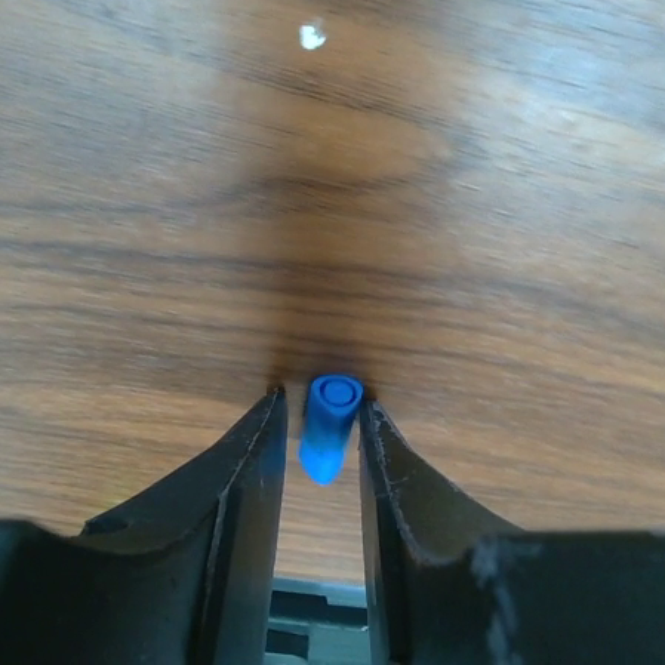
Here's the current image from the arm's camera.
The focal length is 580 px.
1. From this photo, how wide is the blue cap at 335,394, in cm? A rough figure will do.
1 centimeter
